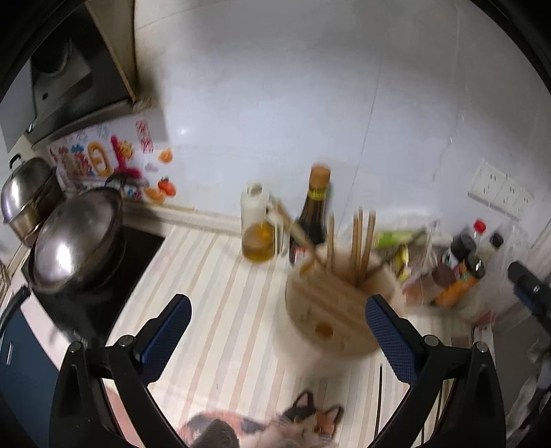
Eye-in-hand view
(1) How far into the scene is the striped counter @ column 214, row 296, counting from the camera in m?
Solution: 0.433 m
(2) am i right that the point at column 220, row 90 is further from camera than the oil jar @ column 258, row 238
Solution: No
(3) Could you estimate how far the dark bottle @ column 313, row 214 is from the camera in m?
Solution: 0.381 m
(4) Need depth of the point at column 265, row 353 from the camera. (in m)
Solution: 0.357 m
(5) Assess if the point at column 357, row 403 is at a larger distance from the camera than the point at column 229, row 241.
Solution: No
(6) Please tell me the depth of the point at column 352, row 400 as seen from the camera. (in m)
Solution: 0.286 m
